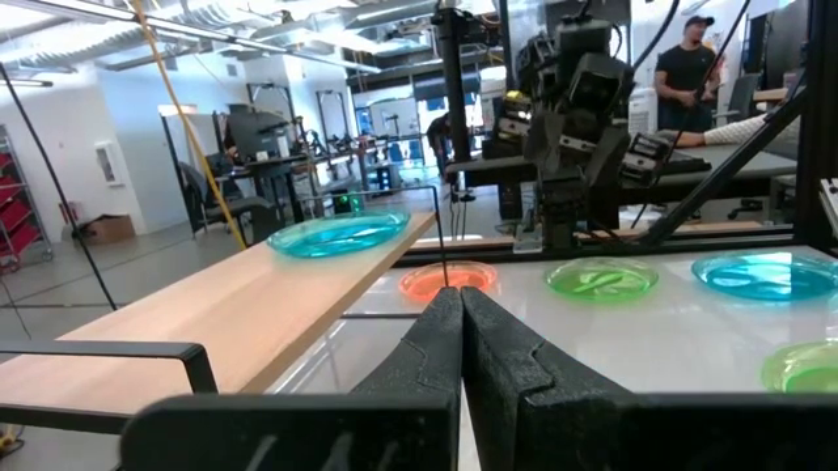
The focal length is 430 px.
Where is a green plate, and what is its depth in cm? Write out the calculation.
Location: (609, 280)
Edges: (545, 279), (657, 279)
Apparent span = 657 − 545 = 112 px
Physical span ≈ 15.0 cm
Distance from the camera = focal length × physical span / apparent span = 430 × 15.0 / 112 = 57.6 cm
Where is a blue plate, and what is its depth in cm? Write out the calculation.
Location: (354, 240)
Edges: (272, 248), (407, 221)
Apparent span = √((407 − 272)² + (248 − 221)²) = 138 px
Physical span ≈ 15.3 cm
Distance from the camera = focal length × physical span / apparent span = 430 × 15.3 / 138 = 47.7 cm
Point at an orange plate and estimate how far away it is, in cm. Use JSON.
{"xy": [469, 274], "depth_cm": 70.9}
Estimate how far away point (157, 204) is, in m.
5.52
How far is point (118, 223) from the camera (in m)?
5.42
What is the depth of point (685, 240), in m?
0.70
